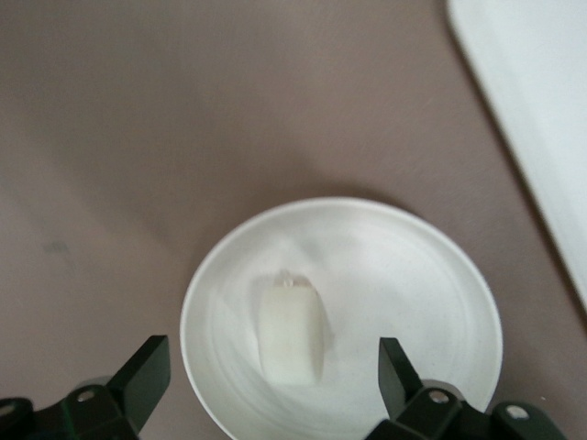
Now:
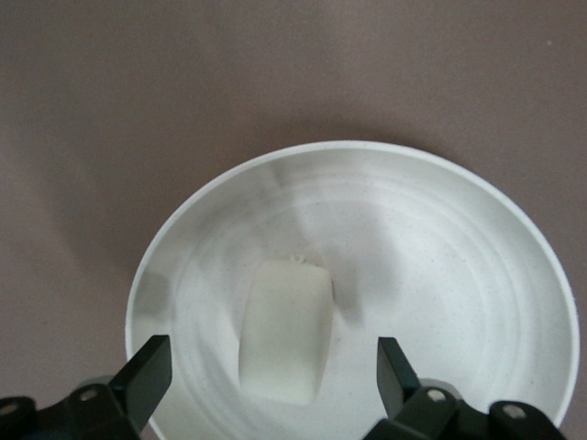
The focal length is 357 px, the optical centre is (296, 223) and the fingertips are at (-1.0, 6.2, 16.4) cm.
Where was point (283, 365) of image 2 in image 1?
[289, 358]
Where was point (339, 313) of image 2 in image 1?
[329, 316]
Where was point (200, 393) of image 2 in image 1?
[235, 381]
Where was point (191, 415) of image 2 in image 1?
[230, 397]
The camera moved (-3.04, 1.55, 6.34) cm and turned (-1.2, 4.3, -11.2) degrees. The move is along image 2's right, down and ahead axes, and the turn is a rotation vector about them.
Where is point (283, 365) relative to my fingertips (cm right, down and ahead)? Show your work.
In image 1: (289, 358)
Lens distortion: small
Without the rotation = (289, 358) rotated by (1.2, -4.3, 11.2) degrees = (237, 344)
Disparity in x = 237 - 283 = -46 px
Pixels from centre = 237 - 296 = -59 px
Depth = (focal length * move right - pixels from centre * move ahead) / disparity = (357 * (-3.04) - (-59) * 6.34) / (-46) = (-1085.28 - (-374.06)) / (-46) = -711.22 / (-46) = 15.5 cm
Right of the camera = (x - centre x) * depth / focal length = (283 - 296) * 15.5 / 357 = -0.6 cm
Down from the camera = (y - centre y) * depth / focal length = (365 - 223) * 15.5 / 357 = 6.2 cm
From the fingertips = (right, down, depth) - fingertips = (-0.6, 6.2, 15.5) - (-1.0, 6.2, 16.4) = (0.4, 0.0, -0.9) cm
Between the fingers? yes
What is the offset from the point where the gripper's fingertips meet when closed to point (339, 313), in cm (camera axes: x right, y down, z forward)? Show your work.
In image 1: (329, 316)
Lens distortion: small
Without the rotation = (329, 316) rotated by (1.2, -4.3, 11.2) degrees = (284, 310)
Disparity in x = 284 - 339 = -55 px
Pixels from centre = 284 - 296 = -12 px
Depth = (focal length * move right - pixels from centre * move ahead) / disparity = (357 * (-3.04) - (-12) * 6.34) / (-55) = (-1085.28 - (-76.08)) / (-55) = -1009.2 / (-55) = 18.3 cm
Right of the camera = (x - centre x) * depth / focal length = (339 - 296) * 18.3 / 357 = 2.2 cm
Down from the camera = (y - centre y) * depth / focal length = (313 - 223) * 18.3 / 357 = 4.6 cm
From the fingertips = (right, down, depth) - fingertips = (2.2, 4.6, 18.3) - (-1.0, 6.2, 16.4) = (3.2, -1.6, 1.9) cm
Between the fingers? no
